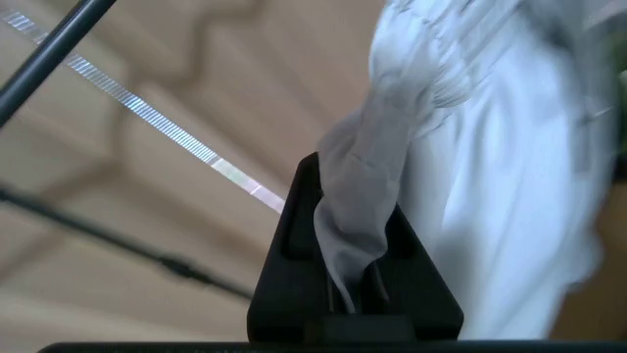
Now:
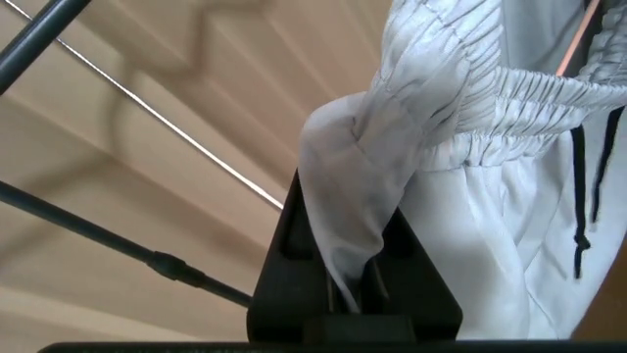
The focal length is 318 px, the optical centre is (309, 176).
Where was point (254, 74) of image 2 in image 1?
[252, 77]
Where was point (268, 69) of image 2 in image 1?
[266, 72]
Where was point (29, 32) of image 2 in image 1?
[44, 44]
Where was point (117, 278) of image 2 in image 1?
[122, 283]
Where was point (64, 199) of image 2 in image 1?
[73, 205]
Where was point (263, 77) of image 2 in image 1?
[261, 81]
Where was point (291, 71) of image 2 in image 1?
[288, 74]
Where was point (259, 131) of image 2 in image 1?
[258, 133]
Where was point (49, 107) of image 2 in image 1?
[55, 116]
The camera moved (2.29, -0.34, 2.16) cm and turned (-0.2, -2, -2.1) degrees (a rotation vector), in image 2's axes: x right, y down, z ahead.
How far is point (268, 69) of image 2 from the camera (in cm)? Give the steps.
Same point in image 1: (266, 72)
Lens distortion: small
Without the rotation = (266, 72) rotated by (0.2, 2, 2.1) degrees = (281, 70)
Shift in x = 281 - 268 = 13 px
Pixels from centre = 281 - 309 = -28 px
Depth = (focal length * move right - pixels from centre * move ahead) / shift = (318 * 2.29 - (-28) * 2.16) / 13 = (728.22 - (-60.48)) / 13 = 788.7 / 13 = 60.7 cm
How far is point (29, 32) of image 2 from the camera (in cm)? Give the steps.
Same point in image 1: (44, 44)
Lens distortion: small
Without the rotation = (44, 44) rotated by (0.2, 2, 2.1) degrees = (67, 37)
Shift in x = 67 - 29 = 38 px
Pixels from centre = 67 - 309 = -242 px
Depth = (focal length * move right - pixels from centre * move ahead) / shift = (318 * 2.29 - (-242) * 2.16) / 38 = (728.22 - (-522.72)) / 38 = 1250.94 / 38 = 32.9 cm
